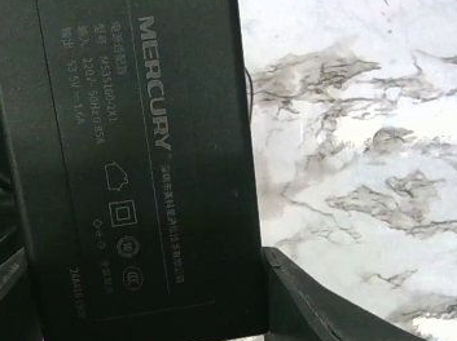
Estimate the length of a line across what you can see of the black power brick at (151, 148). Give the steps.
True span ≈ 5.5 cm
Edges: (12, 167), (249, 136)
Span in the image = √((249 − 12)² + (167 − 136)²) = 239 px
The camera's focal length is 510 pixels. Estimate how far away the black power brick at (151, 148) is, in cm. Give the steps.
Distance = focal length × true span / span in the image = 510 × 5.5 / 239 = 11.7 cm
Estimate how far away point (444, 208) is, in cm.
33.5
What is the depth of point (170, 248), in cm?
12.4
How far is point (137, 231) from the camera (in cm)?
12.2
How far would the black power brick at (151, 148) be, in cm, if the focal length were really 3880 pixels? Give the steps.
Distance = focal length × true span / span in the image = 3880 × 5.5 / 239 = 89.3 cm
